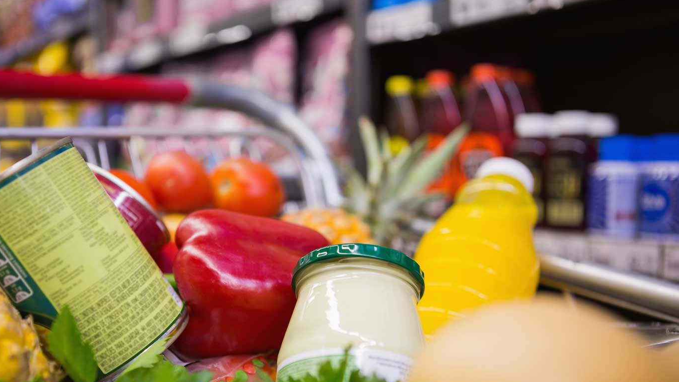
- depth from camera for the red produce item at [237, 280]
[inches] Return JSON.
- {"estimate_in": 19}
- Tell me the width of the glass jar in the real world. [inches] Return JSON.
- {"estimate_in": 3}
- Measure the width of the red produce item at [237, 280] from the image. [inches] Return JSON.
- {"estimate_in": 4}
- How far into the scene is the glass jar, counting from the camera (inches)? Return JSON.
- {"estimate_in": 16}
